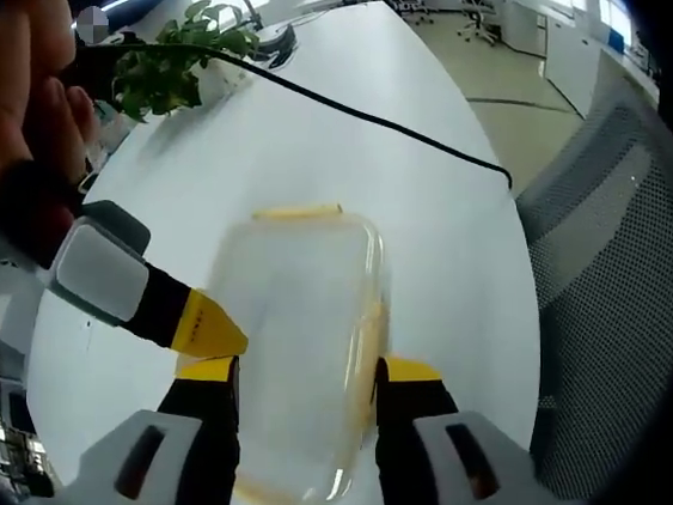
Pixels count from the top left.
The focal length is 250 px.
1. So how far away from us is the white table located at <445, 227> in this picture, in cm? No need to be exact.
21 centimetres.
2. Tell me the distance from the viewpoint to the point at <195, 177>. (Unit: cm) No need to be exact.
The depth is 35 centimetres.
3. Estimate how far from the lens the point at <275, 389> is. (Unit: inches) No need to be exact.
Close to 7 inches.
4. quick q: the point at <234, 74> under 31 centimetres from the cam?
No
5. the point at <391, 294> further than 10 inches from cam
No
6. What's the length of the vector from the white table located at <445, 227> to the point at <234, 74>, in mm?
Just about 575 millimetres.
